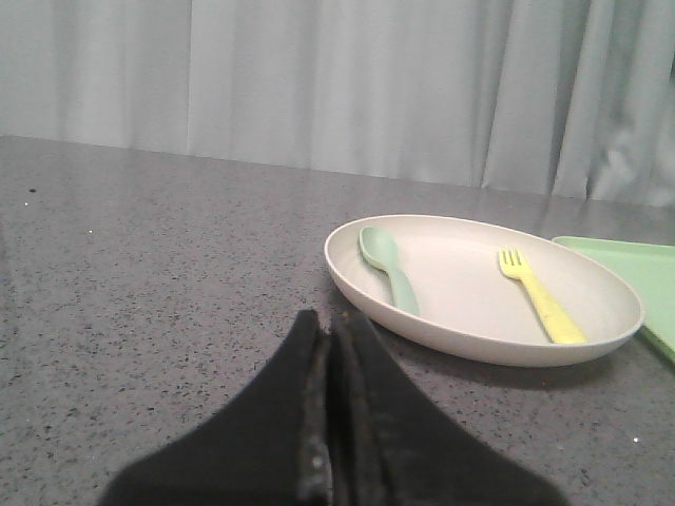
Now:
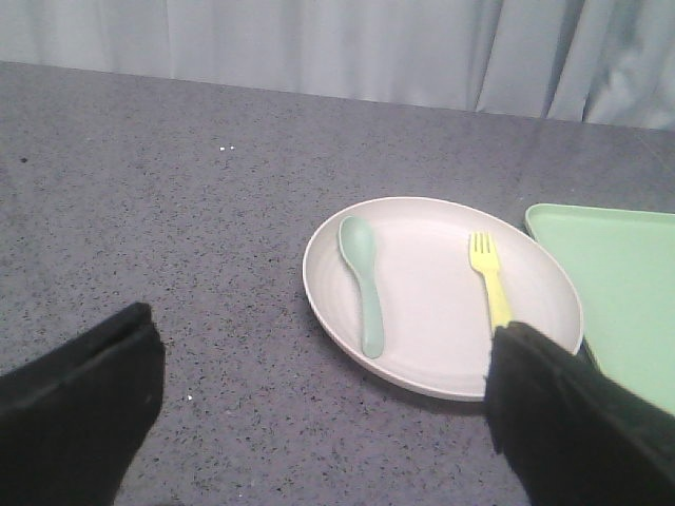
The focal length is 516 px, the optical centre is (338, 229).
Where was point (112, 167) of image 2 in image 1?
[122, 200]
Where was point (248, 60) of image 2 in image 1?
[261, 137]
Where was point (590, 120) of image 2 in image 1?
[594, 197]
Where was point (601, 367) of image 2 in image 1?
[673, 349]
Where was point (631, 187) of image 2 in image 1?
[651, 238]
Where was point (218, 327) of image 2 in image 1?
[229, 307]
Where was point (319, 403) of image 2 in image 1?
hidden
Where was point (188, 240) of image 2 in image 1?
[197, 248]
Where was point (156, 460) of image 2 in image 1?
[150, 408]
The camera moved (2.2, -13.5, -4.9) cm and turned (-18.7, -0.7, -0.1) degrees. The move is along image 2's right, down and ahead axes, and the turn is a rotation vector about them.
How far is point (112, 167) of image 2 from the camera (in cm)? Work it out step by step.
Match in image 1: (122, 200)
Lens distortion: small
With the camera's turn undone = (122, 200) rotated by (18.7, 0.7, 0.1) degrees = (114, 22)
Parallax in y = 22 - 167 = -145 px
Pixels from centre = 22 - 229 = -207 px
Depth = (focal length * move down - pixels from centre * move ahead) / parallax = (516 * (-13.5) - (-207) * (-4.9)) / (-145) = (-6966 - 1014.3) / (-145) = -7980.3 / (-145) = 55.0 cm
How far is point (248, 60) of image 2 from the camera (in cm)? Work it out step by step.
Match in image 1: (261, 137)
Lens distortion: small
With the camera's turn undone = (261, 137) rotated by (18.7, 0.7, 0.1) degrees = (259, -55)
Parallax in y = -55 - 60 = -115 px
Pixels from centre = -55 - 229 = -284 px
Depth = (focal length * move down - pixels from centre * move ahead) / parallax = (516 * (-13.5) - (-284) * (-4.9)) / (-115) = (-6966 - 1391.6) / (-115) = -8357.6 / (-115) = 72.7 cm
